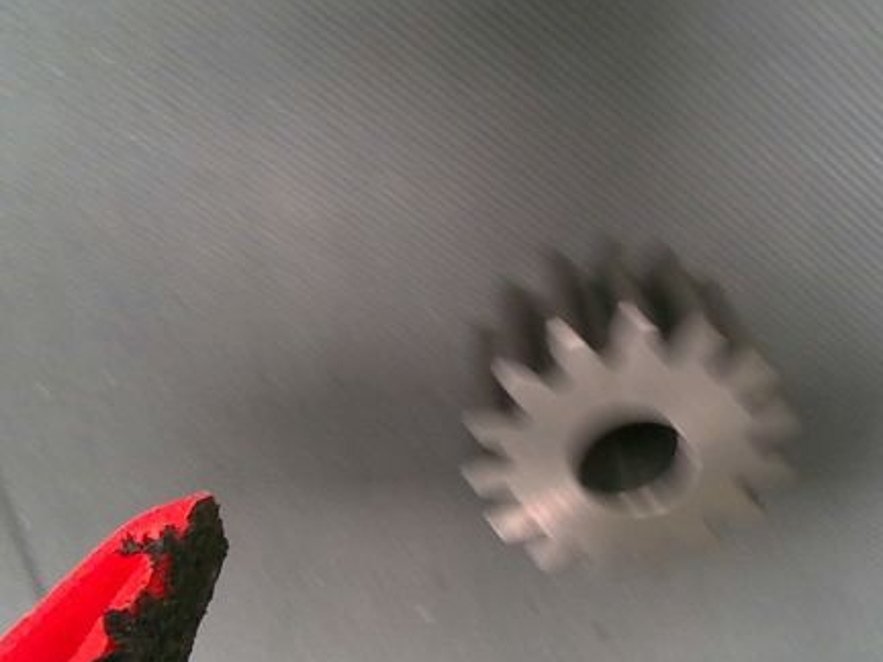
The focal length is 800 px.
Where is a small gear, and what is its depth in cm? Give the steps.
Position in the image: (634, 428)
Endpoints: (607, 252), (643, 556)
Size in the image = √((643 − 607)² + (556 − 252)²) = 306 px
Physical size ≈ 4.3 cm
Depth = focal length × physical size / size in the image = 800 × 4.3 / 306 = 11.2 cm
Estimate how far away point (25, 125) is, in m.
0.103
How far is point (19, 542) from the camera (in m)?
0.139
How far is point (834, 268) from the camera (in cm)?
11.7
